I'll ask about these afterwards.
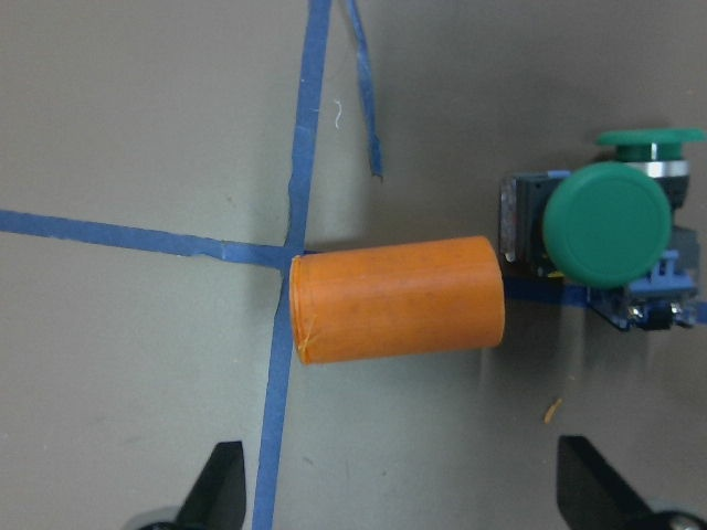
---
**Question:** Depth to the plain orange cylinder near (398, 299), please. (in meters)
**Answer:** 0.194

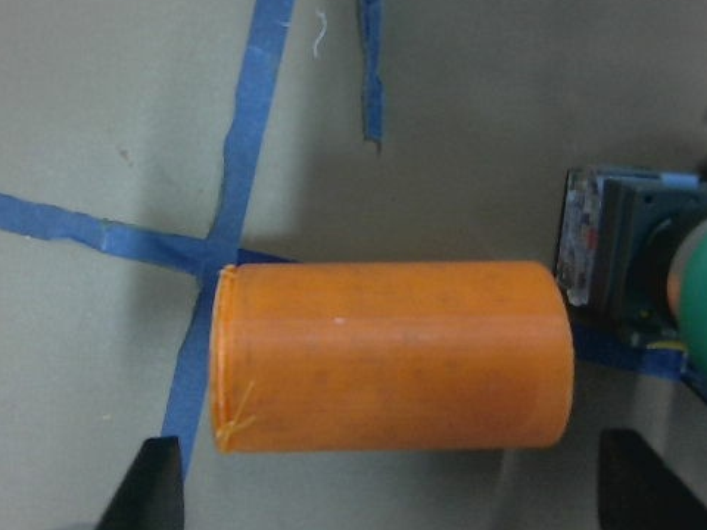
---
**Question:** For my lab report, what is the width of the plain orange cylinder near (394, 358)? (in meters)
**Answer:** 0.044

